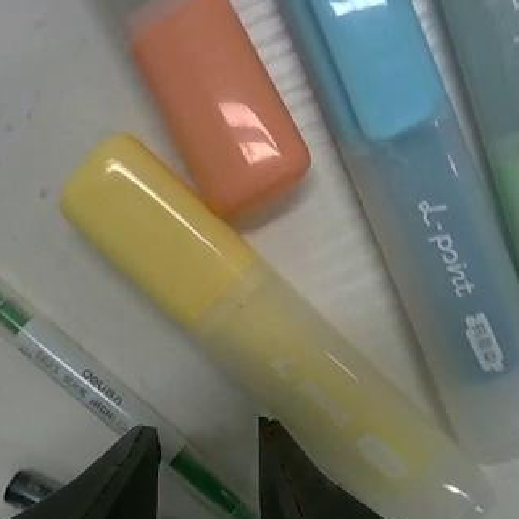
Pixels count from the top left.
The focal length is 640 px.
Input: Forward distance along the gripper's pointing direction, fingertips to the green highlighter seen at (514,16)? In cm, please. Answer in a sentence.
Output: Along where the gripper points, the separation between its tips and the green highlighter seen at (514,16) is 4.2 cm.
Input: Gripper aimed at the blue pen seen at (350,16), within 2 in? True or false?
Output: false
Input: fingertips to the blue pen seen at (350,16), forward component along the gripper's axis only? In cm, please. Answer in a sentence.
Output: Counting only the direction the gripper points, the blue pen seen at (350,16) is ahead of the jaw tips by 4.5 cm.
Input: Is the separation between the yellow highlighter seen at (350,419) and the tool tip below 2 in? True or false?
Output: true
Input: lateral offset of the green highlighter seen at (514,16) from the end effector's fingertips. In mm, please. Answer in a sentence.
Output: The side offset from the fingertips to the green highlighter seen at (514,16) works out to 59 mm to the right.
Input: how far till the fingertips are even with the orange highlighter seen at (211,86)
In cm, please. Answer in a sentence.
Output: Along where the gripper points, the separation between its tips and the orange highlighter seen at (211,86) is 4.0 cm.
